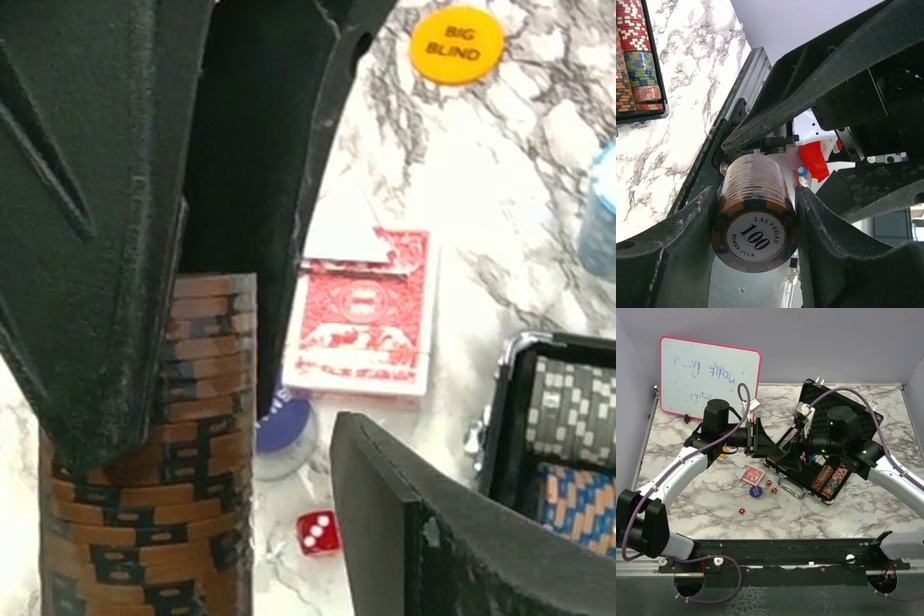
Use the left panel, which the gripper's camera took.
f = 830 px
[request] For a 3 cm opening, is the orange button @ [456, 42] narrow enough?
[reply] No.
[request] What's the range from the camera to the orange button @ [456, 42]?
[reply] 45 cm.
